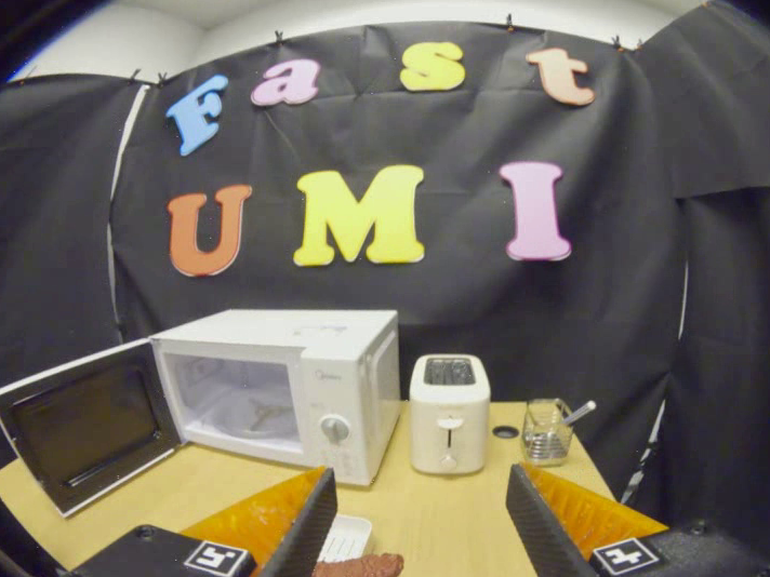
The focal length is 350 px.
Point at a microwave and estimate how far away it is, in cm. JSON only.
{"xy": [132, 400], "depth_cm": 46.8}
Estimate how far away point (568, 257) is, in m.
0.829
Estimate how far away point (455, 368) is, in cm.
65.1
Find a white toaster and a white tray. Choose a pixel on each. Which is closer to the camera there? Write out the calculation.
White toaster: at (450, 386), depth ~ 53.3 cm
White tray: at (348, 535), depth ~ 37.4 cm
Compare the depths: 37.4 < 53.3
Closer to the camera: white tray
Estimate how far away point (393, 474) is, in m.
0.528
